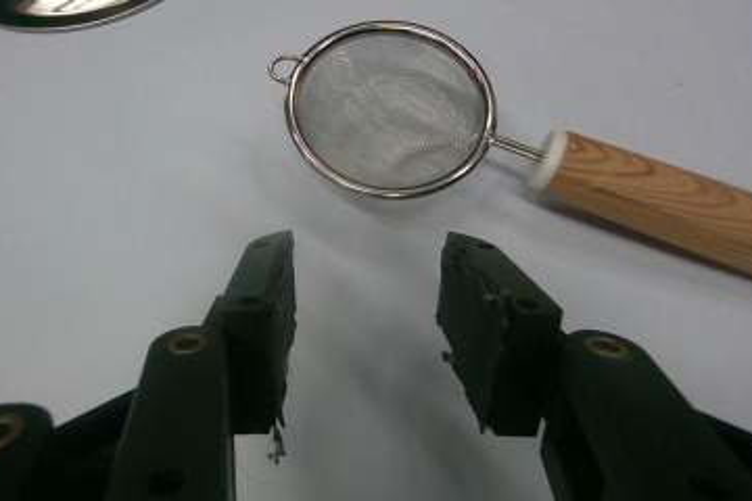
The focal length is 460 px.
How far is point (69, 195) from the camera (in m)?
0.177
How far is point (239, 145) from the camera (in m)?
0.183
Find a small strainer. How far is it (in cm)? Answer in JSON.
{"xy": [389, 107], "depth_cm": 17.5}
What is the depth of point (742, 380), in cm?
13.1
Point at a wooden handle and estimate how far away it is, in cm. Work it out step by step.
Position in the image: (663, 201)
Edges: (646, 232), (670, 165)
Apparent size = √((670 − 646)² + (232 − 165)²) = 71 px
Physical size ≈ 2.1 cm
Depth = focal length × physical size / apparent size = 460 × 2.1 / 71 = 13.6 cm
